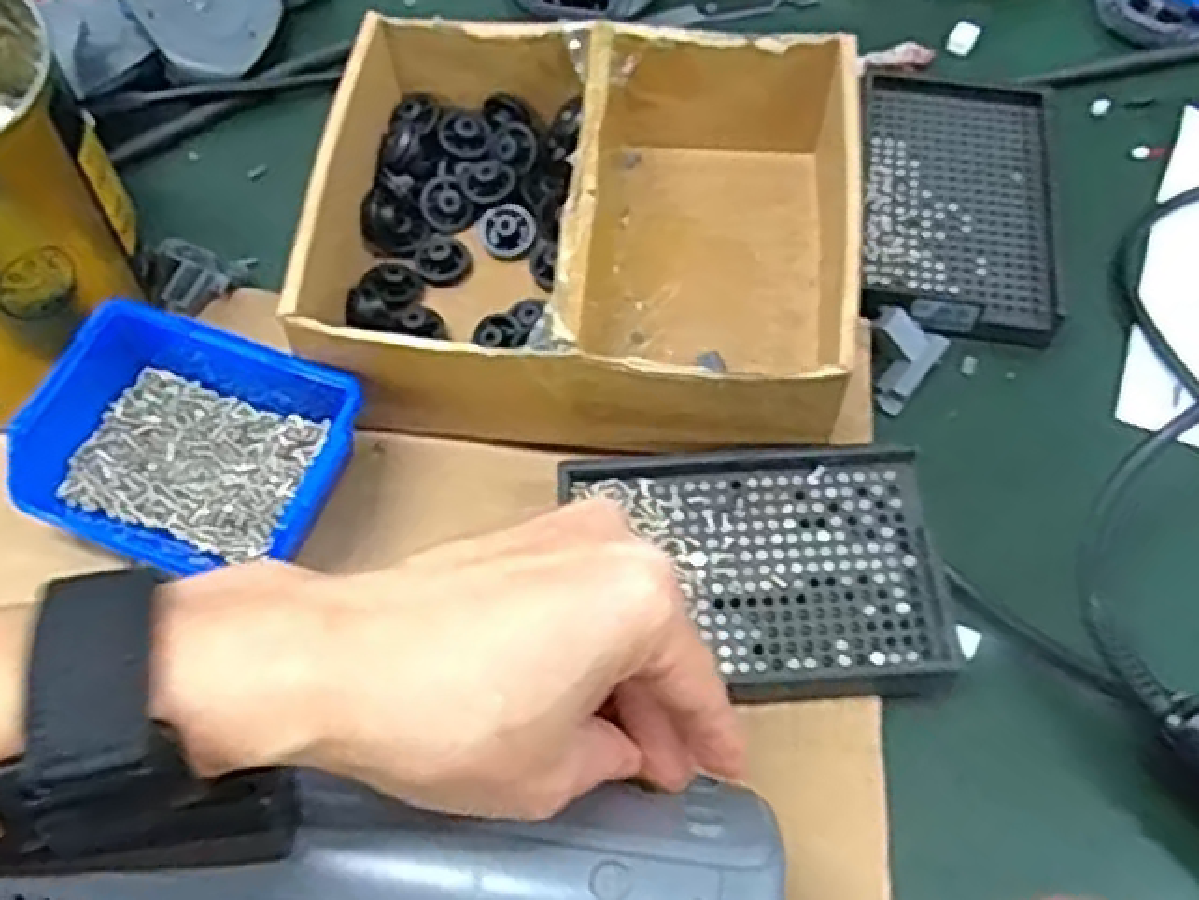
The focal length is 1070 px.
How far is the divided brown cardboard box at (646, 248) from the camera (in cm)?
43.5
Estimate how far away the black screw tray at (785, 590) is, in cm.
39.0
